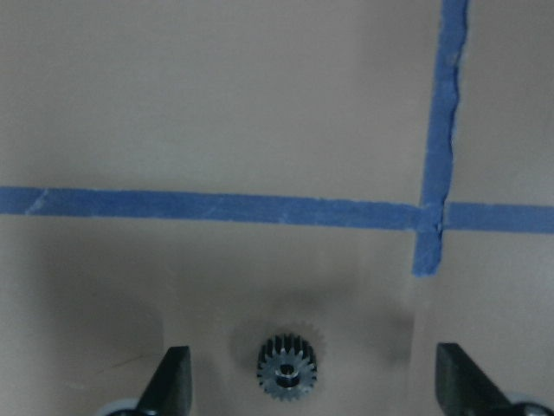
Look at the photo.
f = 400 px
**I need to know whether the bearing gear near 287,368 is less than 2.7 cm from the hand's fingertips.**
Yes

